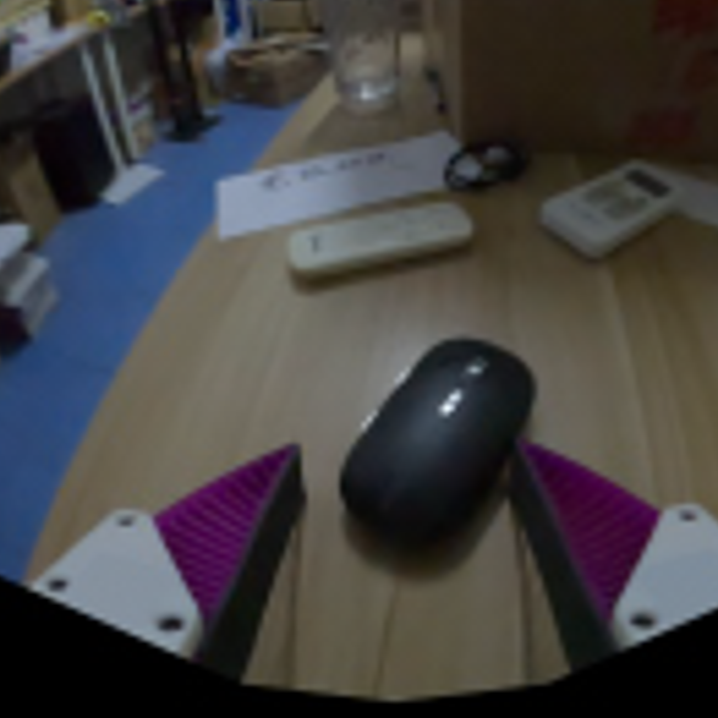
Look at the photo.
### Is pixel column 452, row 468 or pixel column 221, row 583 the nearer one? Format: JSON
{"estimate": "pixel column 221, row 583"}

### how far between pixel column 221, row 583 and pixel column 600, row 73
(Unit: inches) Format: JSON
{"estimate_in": 16.1}

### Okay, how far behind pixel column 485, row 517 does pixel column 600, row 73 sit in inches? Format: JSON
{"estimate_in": 4.3}

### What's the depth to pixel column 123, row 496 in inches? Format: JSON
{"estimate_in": 8.2}

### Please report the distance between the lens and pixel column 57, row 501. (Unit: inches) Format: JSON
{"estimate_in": 8.0}

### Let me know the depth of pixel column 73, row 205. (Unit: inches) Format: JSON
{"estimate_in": 70.1}

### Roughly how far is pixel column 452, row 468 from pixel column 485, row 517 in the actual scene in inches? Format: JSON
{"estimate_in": 1.2}

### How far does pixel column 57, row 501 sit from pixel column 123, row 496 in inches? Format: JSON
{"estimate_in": 1.7}

